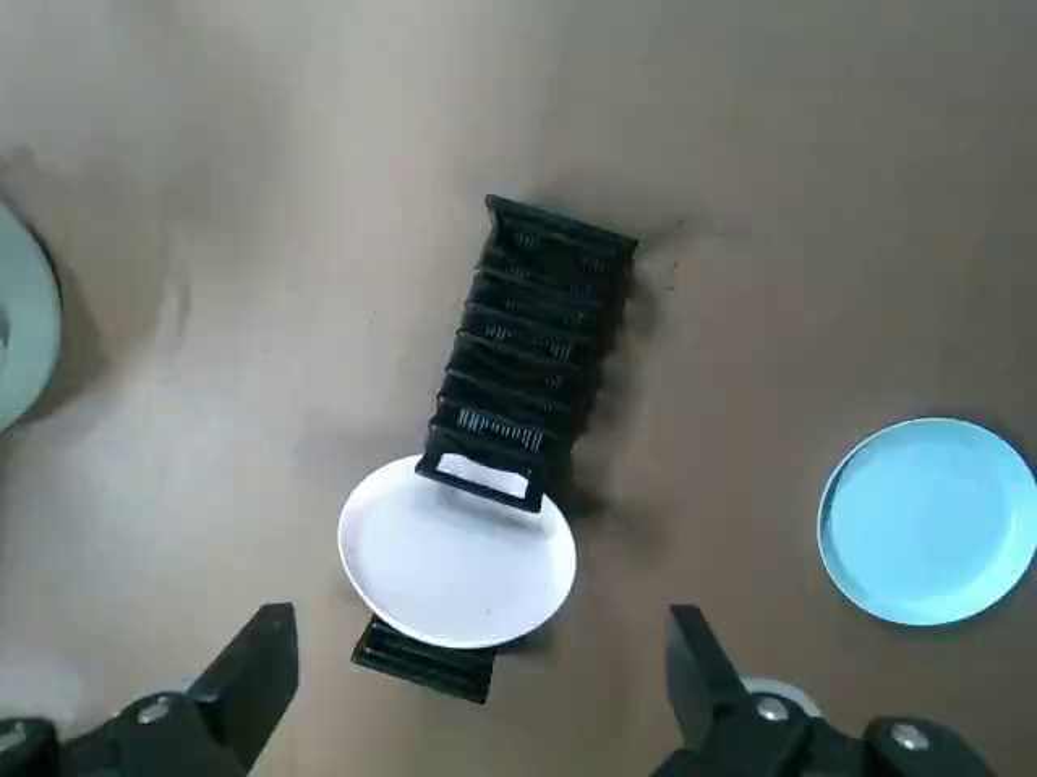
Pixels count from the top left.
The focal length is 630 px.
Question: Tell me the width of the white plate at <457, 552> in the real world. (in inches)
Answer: Maybe 7.2in.

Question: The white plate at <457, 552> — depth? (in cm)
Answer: It's about 49.8cm away.

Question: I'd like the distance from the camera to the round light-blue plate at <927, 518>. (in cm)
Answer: Close to 54.9cm.

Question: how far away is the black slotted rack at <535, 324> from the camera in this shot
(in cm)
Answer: About 51.4cm from the camera.

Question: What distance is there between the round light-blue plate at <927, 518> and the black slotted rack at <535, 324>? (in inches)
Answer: It comes to 15.2in.

